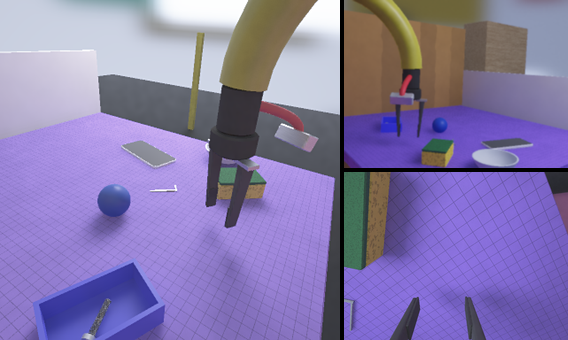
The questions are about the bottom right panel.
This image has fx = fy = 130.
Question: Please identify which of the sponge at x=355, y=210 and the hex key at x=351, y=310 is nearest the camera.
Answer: the sponge

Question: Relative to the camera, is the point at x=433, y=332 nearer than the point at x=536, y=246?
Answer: no

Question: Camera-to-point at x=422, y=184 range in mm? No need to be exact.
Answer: 127 mm

